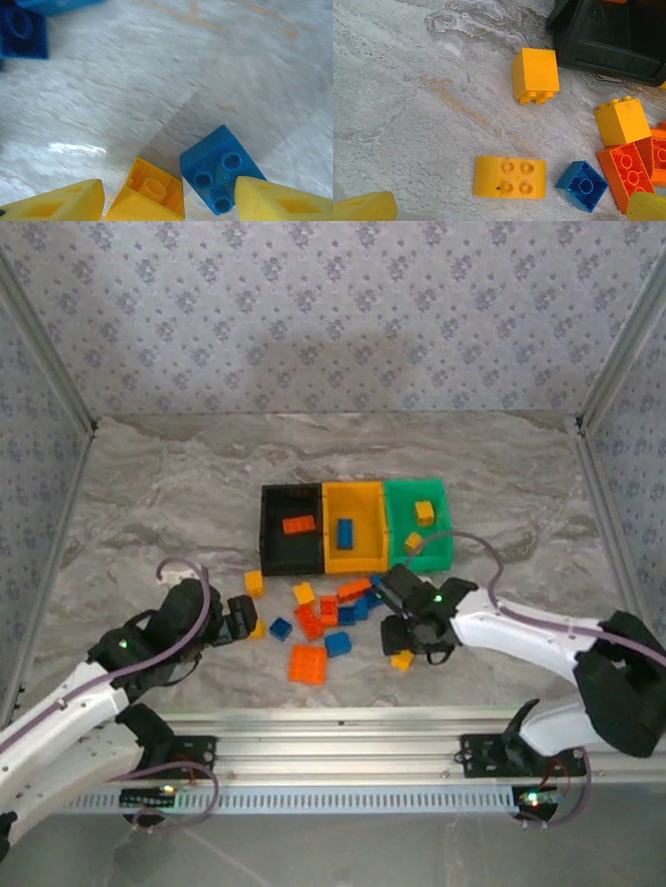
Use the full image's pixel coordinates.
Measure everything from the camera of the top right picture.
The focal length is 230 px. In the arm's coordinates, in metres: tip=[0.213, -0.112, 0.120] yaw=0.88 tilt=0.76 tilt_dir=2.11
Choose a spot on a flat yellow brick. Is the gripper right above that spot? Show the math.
Flat yellow brick: at (509, 177)
Going straight down, the gripper lands at: (473, 192)
Error right in the picture ≈ 0.027 m
Error up in the picture ≈ 0.011 m
Picture right, in the arm's axes = (cos(yaw), sin(yaw)) = (cos(0.88), sin(0.88)) = (0.637, 0.771)
Picture up, in the arm's axes = (-sin(yaw), cos(yaw)) = (-0.771, 0.637)
Move = error right × picture right + error up × picture up = 0.027 × (0.637, 0.771) + 0.011 × (-0.771, 0.637) = (0.009, 0.028) m
New position = tip + move = (0.213, -0.112) + (0.009, 0.028) = (0.222, -0.084) m
Length of the move = √(0.009² + 0.028²) = 0.029 m
Lined up (within 0.02 m)? 0.029 ≥ 0.02, so no
